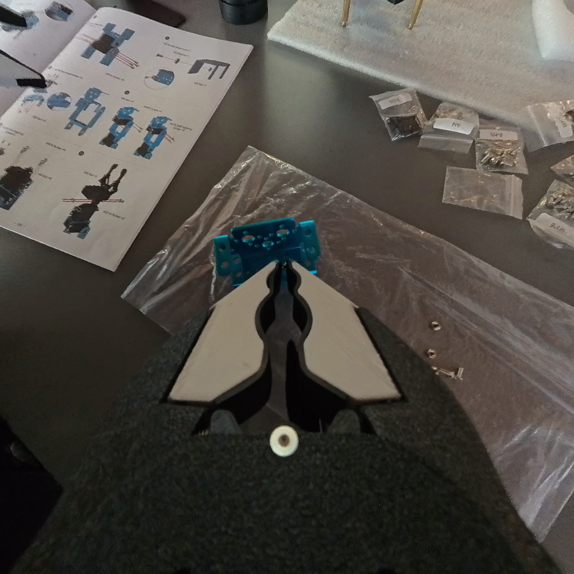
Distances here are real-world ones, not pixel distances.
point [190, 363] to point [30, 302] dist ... 216 millimeters
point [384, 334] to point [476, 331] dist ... 131 millimeters
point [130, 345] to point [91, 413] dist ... 50 millimeters
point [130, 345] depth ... 181 millimeters
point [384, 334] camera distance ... 83 millimeters
